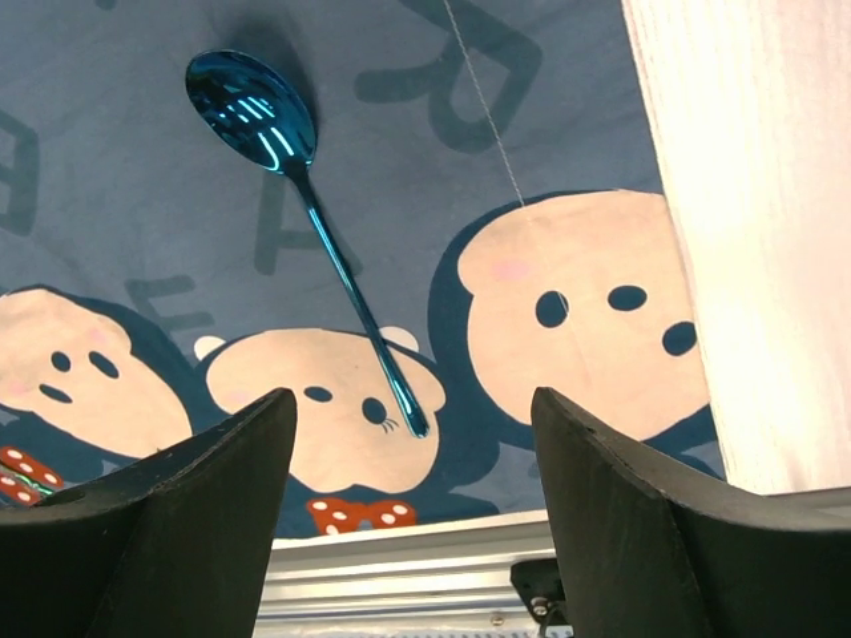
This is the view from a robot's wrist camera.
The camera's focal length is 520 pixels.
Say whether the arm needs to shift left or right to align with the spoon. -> Left
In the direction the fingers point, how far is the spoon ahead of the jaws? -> Roughly 9.1 cm
